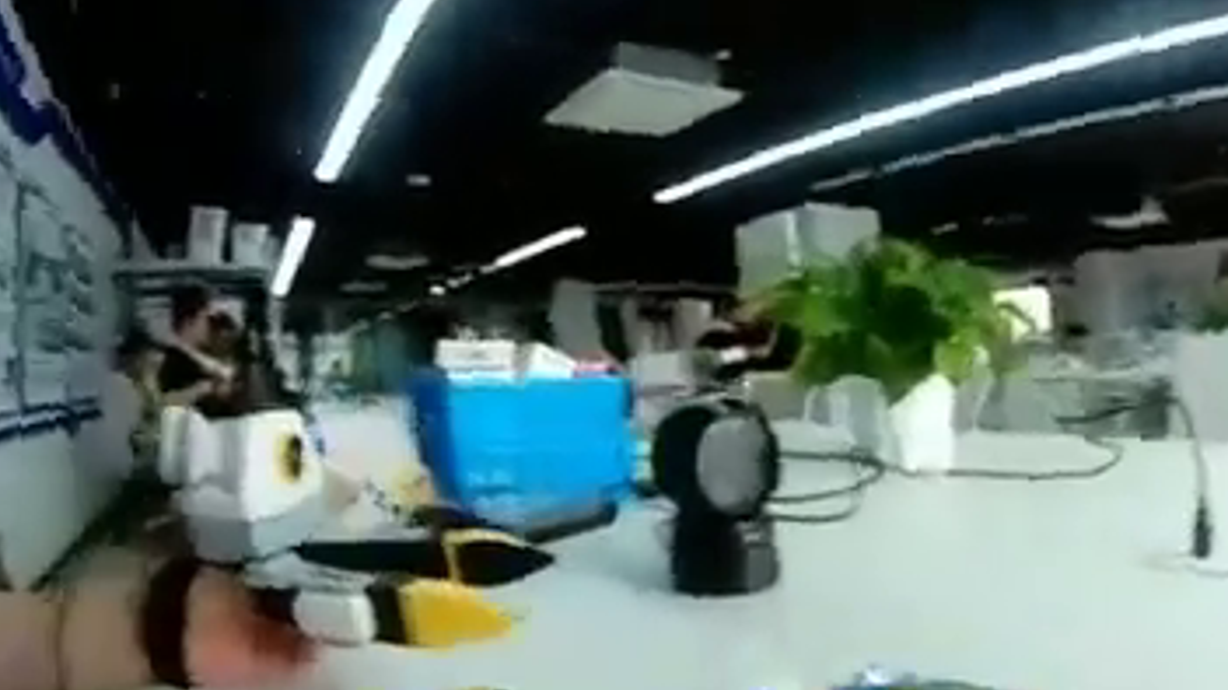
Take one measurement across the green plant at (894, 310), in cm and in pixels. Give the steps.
True size ~ 18.6 cm
Edge pixels: (875, 244), (915, 382)
Apparent size = sqrt((915 - 875)**2 + (382 - 244)**2) = 144 px
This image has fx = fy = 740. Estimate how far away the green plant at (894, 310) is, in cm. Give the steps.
Distance = focal length * true size / apparent size = 740 * 18.6 / 144 = 95.6 cm
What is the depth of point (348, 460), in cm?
67.7
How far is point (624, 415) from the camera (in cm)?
87.6
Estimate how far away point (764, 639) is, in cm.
40.5
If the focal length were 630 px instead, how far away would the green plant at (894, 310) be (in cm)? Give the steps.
Distance = focal length * true size / apparent size = 630 * 18.6 / 144 = 81.4 cm
